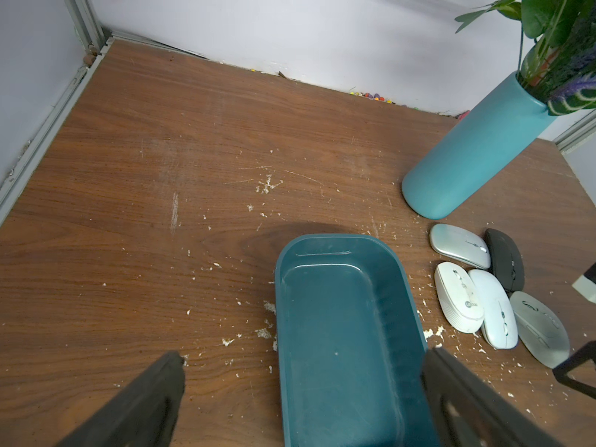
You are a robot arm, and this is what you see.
Question: How far do you have to raise or lower the gripper, in its own frame, to point straight at the vase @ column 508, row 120? [centimetres] Number only. Count up as positive.
Answer: +5.3

Question: How far laterally do the gripper fingers have to travel to be aligned with the vase? [centimetres] Number only. Use signs: + is right.
Answer: +24.8

Question: If the hand keeps moving straight where it points, how far until the fingertips are level with the vase? [centimetres] Number only.
Answer: 25.2

